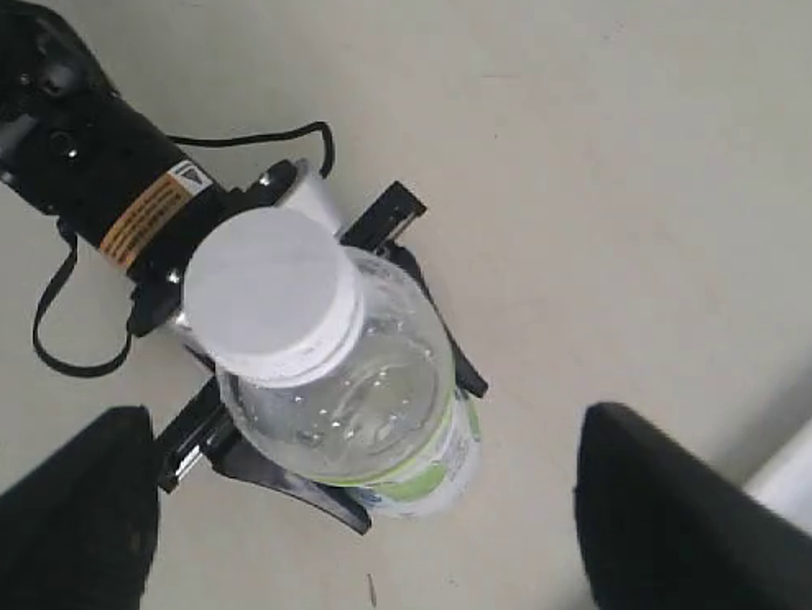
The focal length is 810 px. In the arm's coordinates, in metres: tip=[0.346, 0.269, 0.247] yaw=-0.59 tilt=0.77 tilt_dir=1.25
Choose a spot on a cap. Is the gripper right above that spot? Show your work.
Cap: at (273, 290)
Spot straight below the gripper: (501, 532)
Gap right in the image ≈ -0.032 m
Gap up in the image ≈ 0.042 m
Image right, in the arm's axes = (cos(yaw), sin(yaw)) = (cos(-0.59), sin(-0.59)) = (0.831, -0.556)
Image up, in the arm's axes = (-sin(yaw), cos(yaw)) = (0.556, 0.831)
Move = gap right × image right + gap up × image up = -0.032 × (0.831, -0.556) + 0.042 × (0.556, 0.831) = (-0.003, 0.053) m
Target = tip + move = (0.346, 0.269) + (-0.003, 0.053) = (0.343, 0.322) m
Distance to move = √((-0.003)² + 0.053²) = 0.053 m
Lined up (within 0.02 m)? 0.053 ≥ 0.02, so no
